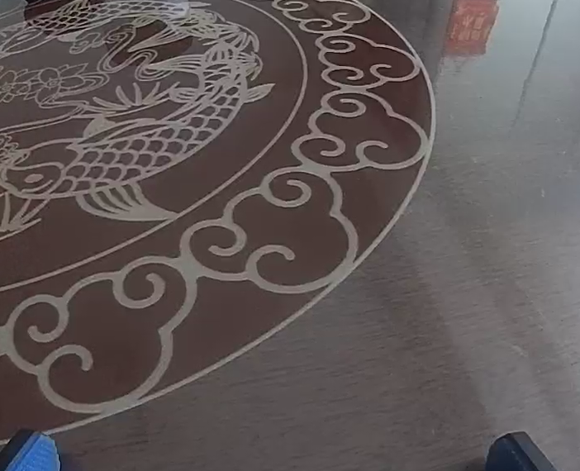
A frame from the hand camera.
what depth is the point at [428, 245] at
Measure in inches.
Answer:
~5.9 inches
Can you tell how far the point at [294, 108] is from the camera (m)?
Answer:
~0.195 meters
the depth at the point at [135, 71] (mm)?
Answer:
~214 millimeters
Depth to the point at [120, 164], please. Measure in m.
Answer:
~0.172 meters
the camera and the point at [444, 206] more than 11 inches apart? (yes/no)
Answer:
No
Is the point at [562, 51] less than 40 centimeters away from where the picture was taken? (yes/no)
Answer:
Yes
